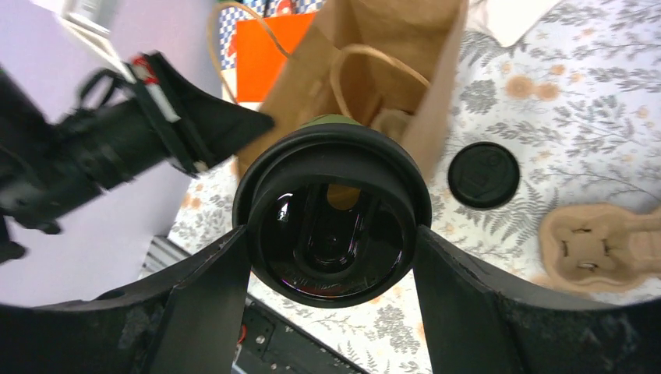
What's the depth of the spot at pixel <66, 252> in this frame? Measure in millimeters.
659 mm
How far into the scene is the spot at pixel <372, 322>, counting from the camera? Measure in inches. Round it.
22 in
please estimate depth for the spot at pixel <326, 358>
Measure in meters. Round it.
0.58 m
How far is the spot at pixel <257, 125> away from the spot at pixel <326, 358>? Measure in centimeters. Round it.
44 cm
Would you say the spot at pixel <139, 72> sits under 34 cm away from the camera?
Yes
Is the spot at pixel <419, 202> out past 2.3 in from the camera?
Yes
